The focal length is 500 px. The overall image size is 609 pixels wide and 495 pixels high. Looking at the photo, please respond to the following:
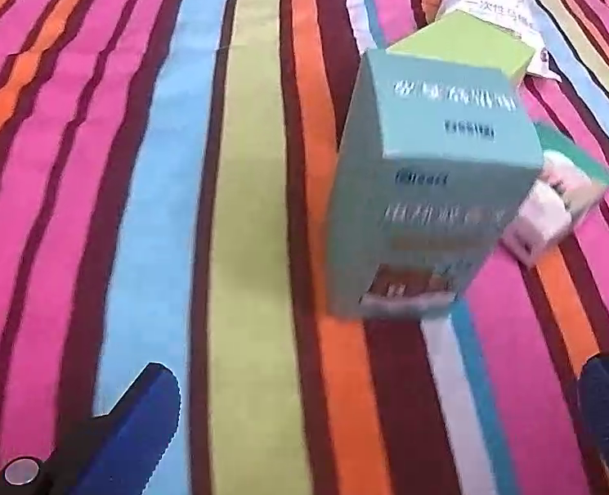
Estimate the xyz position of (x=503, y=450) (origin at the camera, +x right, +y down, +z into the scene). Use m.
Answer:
(0.067, 0.071, 0.154)

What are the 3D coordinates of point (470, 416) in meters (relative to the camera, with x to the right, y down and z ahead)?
(0.056, 0.059, 0.161)

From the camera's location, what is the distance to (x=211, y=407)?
0.156 metres

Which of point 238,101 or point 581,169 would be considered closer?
point 581,169

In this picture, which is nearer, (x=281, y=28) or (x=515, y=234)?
(x=515, y=234)

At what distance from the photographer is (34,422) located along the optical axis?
143 mm

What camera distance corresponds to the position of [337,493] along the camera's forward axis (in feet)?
0.467

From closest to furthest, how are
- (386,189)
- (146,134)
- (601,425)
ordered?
1. (601,425)
2. (386,189)
3. (146,134)

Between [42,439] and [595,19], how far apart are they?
1.793ft

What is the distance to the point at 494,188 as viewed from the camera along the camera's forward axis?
0.125 meters

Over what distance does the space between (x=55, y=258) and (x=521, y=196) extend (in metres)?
0.167

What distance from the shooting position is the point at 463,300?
0.191m

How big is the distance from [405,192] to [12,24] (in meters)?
0.306

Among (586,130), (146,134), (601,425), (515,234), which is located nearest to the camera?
(601,425)

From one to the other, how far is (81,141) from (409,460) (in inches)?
7.69

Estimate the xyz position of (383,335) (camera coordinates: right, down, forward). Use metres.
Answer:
(0.028, 0.032, 0.178)

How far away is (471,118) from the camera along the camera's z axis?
0.124 meters

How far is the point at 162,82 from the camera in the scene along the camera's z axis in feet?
0.825

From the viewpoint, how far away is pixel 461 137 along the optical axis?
12.0 cm

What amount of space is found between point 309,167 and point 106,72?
0.132m

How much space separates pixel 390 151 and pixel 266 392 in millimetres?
90

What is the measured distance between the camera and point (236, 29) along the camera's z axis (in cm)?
29.0

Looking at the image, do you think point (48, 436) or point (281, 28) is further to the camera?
point (281, 28)
